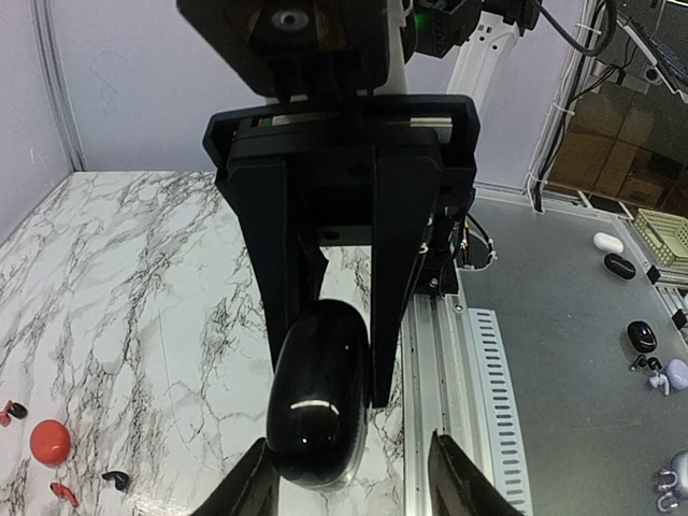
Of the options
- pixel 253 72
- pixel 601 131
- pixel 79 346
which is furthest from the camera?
pixel 601 131

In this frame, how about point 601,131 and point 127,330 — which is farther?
point 601,131

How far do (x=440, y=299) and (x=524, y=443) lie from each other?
0.683 ft

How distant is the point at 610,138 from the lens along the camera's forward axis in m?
2.08

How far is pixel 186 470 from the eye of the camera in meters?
0.27

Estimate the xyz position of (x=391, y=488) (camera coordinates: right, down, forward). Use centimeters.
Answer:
(3.7, 19.9, 28.1)

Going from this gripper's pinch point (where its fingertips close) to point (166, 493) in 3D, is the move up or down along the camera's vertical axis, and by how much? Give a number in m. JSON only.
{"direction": "down", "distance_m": 0.152}

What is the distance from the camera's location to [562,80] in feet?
1.69

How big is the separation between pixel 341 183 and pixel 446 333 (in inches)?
13.19

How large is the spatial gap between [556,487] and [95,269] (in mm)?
639

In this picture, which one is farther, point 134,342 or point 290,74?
point 134,342

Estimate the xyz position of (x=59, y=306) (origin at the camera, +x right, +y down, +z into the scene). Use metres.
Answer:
(-0.396, 0.056, 0.383)

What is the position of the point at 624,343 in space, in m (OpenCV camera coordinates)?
(0.395, 0.113, 0.415)

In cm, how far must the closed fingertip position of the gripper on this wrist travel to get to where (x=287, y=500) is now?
23.6

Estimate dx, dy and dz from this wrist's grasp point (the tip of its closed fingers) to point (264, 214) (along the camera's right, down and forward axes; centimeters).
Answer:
(-2.7, -6.9, 1.6)

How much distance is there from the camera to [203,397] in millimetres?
330

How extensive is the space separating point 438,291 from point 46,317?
0.53 metres

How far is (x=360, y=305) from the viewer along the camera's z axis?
43.3cm

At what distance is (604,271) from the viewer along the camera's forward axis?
0.53 meters

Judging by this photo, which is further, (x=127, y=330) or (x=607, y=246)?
(x=607, y=246)

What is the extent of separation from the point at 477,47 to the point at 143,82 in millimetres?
600

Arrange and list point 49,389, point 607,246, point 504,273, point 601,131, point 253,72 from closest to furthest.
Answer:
point 253,72
point 49,389
point 504,273
point 607,246
point 601,131

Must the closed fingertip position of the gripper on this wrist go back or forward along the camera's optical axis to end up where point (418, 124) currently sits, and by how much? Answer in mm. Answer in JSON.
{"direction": "forward", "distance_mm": 22}

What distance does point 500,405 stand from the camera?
34.9 cm

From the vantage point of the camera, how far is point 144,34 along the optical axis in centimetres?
50.2

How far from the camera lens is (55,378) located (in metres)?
0.31

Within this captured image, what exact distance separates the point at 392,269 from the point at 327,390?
41mm
